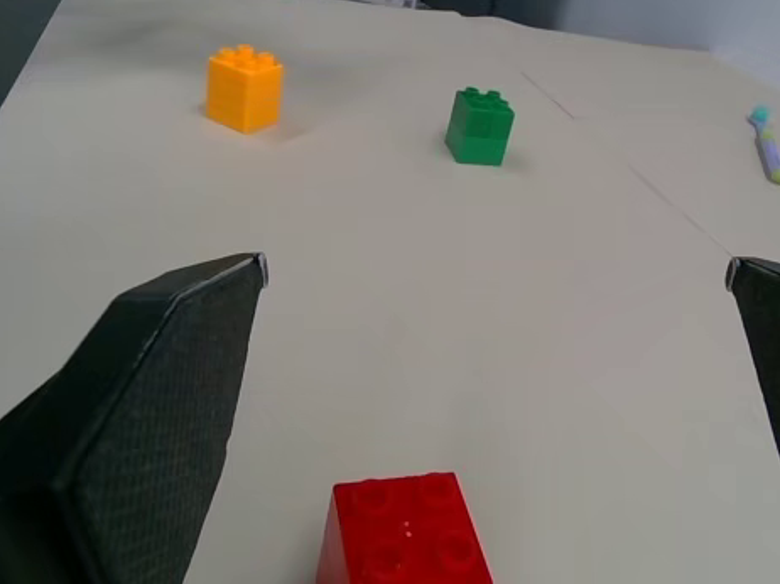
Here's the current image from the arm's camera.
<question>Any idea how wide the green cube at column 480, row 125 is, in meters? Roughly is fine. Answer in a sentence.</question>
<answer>The green cube at column 480, row 125 has a width of 0.04 meters.</answer>
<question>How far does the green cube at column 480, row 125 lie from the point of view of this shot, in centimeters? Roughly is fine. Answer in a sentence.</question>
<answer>From the viewpoint of this photo, the green cube at column 480, row 125 is 41 centimeters away.</answer>
